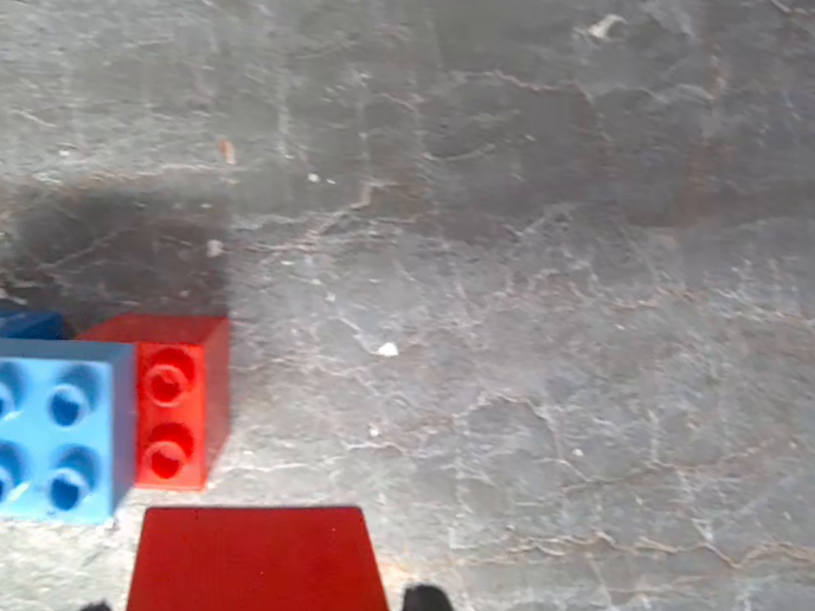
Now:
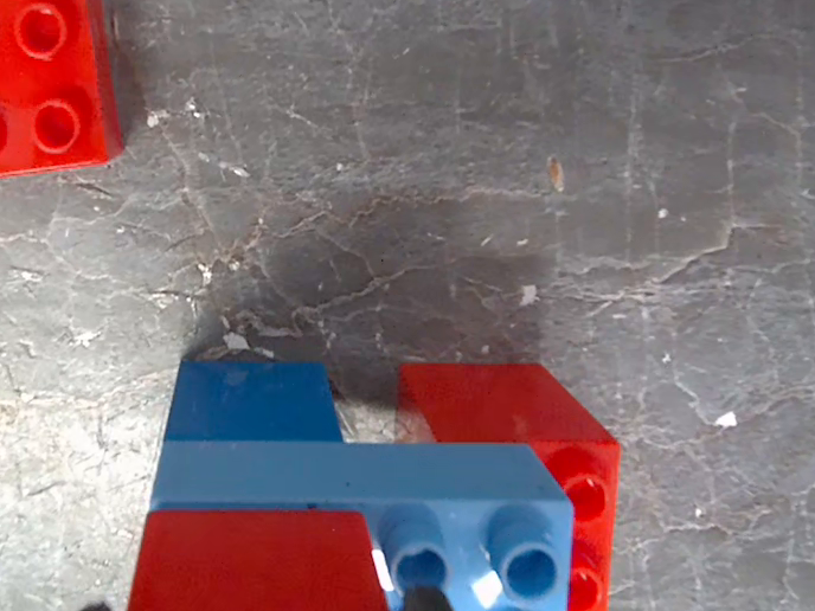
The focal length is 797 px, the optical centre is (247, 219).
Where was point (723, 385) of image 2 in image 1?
[380, 319]
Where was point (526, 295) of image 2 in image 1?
[212, 248]
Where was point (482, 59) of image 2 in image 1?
[162, 65]
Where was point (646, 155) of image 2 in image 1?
[294, 132]
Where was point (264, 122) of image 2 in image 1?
[7, 122]
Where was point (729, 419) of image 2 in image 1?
[389, 349]
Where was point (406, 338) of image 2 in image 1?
[122, 285]
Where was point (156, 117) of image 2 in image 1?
out of view
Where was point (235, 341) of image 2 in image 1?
out of view
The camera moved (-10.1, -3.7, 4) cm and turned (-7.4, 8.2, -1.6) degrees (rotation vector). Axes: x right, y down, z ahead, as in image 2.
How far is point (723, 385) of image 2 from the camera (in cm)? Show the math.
Match in image 1: (380, 319)
Lens distortion: small, but non-square pixels can throw off triangulation
Depth by eye ≈ 17.7 cm
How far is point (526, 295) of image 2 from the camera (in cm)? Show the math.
Match in image 1: (212, 248)
Lens distortion: small
With the camera's turn undone = (212, 248) rotated by (7.4, -8.2, 1.6) degrees = (96, 142)
Disparity in x = 96 - 526 = -430 px
Pixels from centre = 96 - 247 = -151 px
Depth = (focal length · move right - pixels from centre · move ahead) / disparity = (797 · (-10.1) - (-151) · 4) / (-430) = (-8049.7 - (-604)) / (-430) = -7445.7 / (-430) = 17.3 cm
